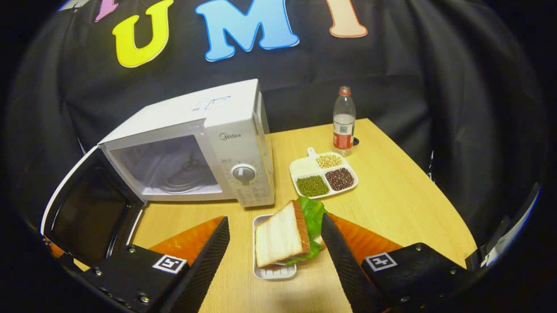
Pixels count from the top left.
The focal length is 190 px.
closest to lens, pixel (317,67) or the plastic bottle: the plastic bottle
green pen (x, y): can't see any green pen
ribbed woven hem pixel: no ribbed woven hem in view
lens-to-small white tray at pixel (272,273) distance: 0.253 metres
